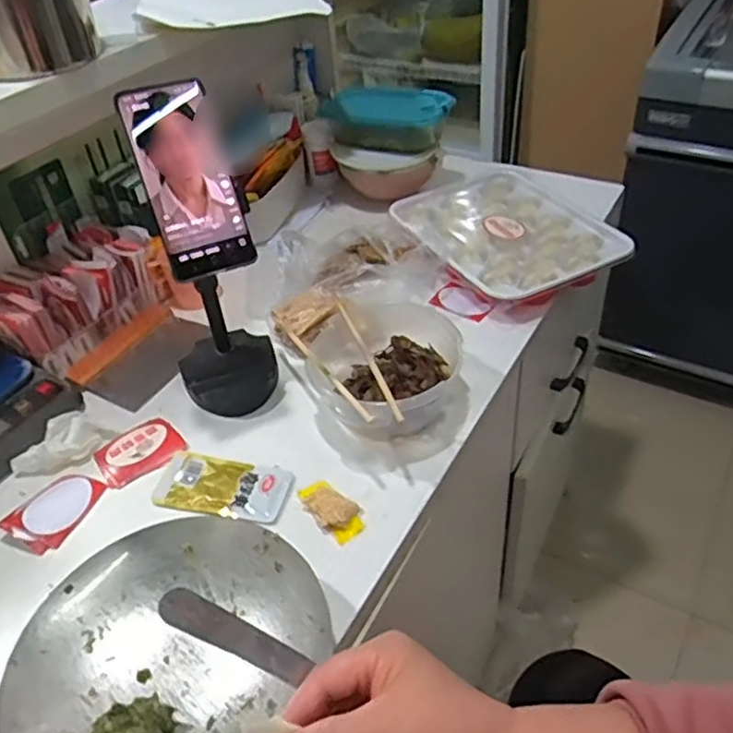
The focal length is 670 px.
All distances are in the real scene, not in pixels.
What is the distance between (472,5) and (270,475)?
1443mm

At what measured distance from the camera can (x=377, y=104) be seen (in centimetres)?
98.3

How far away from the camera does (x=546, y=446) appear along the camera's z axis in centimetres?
156.5

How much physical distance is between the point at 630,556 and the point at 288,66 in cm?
144.6

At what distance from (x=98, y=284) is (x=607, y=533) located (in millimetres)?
1440

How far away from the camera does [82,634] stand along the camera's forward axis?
0.515 m

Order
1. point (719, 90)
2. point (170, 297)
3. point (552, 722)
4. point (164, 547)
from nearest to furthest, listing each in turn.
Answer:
point (552, 722) → point (164, 547) → point (170, 297) → point (719, 90)

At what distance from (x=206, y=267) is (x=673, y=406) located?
62.87 inches

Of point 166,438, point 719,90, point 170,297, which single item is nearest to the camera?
point 166,438

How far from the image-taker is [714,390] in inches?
69.32

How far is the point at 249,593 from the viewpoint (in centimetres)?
53.4

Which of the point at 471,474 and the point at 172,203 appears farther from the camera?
the point at 471,474

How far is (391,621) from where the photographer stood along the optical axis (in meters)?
1.367

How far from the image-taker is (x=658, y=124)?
1.351 m

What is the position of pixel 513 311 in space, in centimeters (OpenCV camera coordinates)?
(17.8, -6.6, 80.8)

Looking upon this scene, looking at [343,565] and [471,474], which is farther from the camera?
[471,474]

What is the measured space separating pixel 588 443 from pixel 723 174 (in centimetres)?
70.5

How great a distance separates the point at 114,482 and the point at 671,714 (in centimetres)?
50.6

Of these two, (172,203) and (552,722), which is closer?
(552,722)

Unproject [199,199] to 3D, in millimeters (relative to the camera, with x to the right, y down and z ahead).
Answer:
(-142, -142, 575)

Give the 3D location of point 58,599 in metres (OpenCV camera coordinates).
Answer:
(-0.234, 0.177, 0.521)

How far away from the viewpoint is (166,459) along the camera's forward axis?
2.173 feet

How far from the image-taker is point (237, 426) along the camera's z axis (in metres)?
0.704
